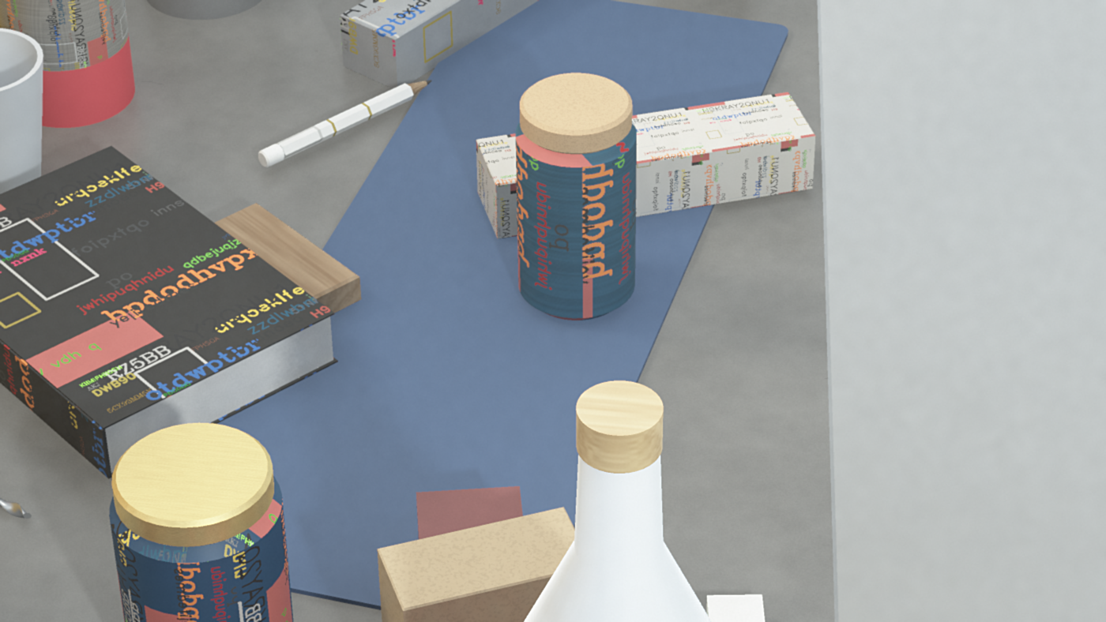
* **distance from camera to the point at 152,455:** 121 centimeters.
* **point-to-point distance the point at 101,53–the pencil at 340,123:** 15 centimeters.
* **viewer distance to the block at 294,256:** 149 centimeters.
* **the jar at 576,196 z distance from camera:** 141 centimeters.
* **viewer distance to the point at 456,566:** 118 centimeters.
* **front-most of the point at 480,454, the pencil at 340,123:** The point at 480,454.
